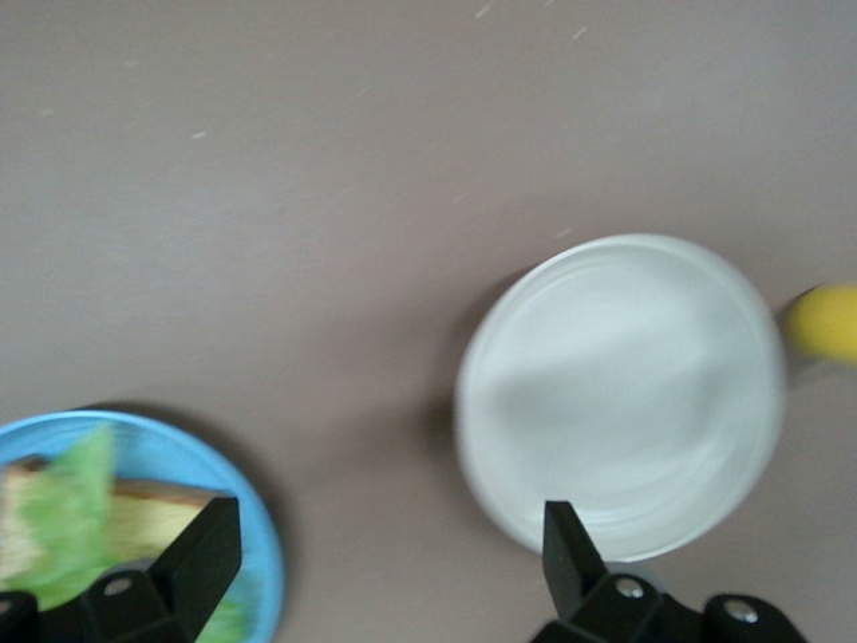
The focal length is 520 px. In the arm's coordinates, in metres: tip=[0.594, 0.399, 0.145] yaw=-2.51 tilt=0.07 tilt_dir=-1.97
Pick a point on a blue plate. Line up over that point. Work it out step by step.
Blue plate: at (153, 452)
Going straight down, the gripper lands at: (396, 404)
Offset right in the image: about -0.138 m
Offset up in the image: about -0.021 m
Image right, in the arm's axes = (cos(yaw), sin(yaw)) = (cos(-2.51), sin(-2.51)) = (-0.807, -0.590)
Image up, in the arm's axes = (-sin(yaw), cos(yaw)) = (0.590, -0.807)
Move = offset right * image right + offset up * image up = -0.138 * (-0.807, -0.590) + (-0.021) * (0.590, -0.807) = (0.099, 0.098) m
Goal = tip + move = (0.594, 0.399) + (0.099, 0.098) = (0.693, 0.497) m
Length of the move = sqrt(0.099^2 + 0.098^2) = 0.139 m
Lined up already (within 0.02 m)? 0.139 >= 0.02, so no
